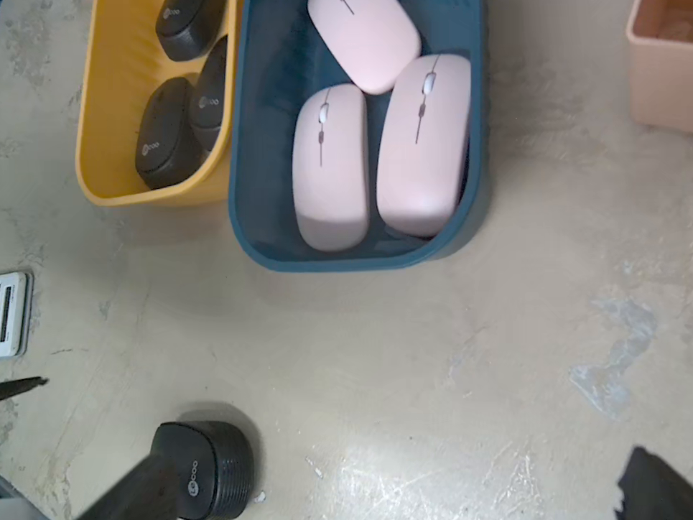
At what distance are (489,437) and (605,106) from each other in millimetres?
191

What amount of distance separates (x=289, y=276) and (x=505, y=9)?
23.1cm

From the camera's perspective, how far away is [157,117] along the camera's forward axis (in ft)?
1.374

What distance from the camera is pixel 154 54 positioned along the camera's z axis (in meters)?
0.462

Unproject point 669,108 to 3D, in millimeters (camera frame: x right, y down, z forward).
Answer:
(160, -69, 218)

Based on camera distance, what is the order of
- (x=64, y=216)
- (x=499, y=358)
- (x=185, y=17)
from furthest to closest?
1. (x=64, y=216)
2. (x=185, y=17)
3. (x=499, y=358)

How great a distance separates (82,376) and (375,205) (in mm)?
322

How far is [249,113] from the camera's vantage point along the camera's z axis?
1.072 feet

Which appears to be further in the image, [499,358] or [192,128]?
[192,128]

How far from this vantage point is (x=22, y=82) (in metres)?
0.607

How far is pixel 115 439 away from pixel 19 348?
16.5 cm

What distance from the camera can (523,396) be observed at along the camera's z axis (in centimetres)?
27.2

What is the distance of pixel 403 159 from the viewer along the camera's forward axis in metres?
0.295

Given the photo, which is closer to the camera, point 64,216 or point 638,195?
point 638,195

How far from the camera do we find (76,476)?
46.3cm

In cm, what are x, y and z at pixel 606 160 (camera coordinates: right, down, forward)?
(15.0, -5.3, 26.0)

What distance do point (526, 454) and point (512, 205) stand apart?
13.2cm

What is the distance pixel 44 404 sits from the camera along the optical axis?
49.9 centimetres

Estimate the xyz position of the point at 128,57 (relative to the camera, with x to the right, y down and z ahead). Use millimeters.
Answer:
(-191, -169, 442)

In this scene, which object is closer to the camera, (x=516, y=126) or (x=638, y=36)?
(x=638, y=36)

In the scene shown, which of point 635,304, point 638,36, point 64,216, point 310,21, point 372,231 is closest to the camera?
point 638,36

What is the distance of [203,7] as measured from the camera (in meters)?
0.415

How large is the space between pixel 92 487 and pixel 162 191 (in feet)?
0.850
